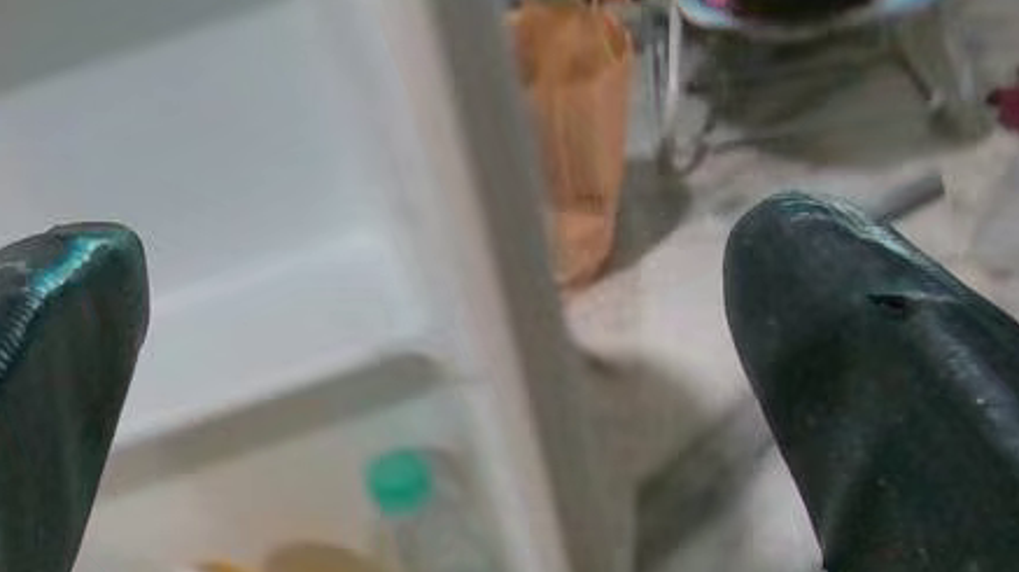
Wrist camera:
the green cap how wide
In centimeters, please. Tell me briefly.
The green cap: about 3.1 cm.

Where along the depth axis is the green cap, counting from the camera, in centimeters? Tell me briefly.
Estimated at 44.6 cm.

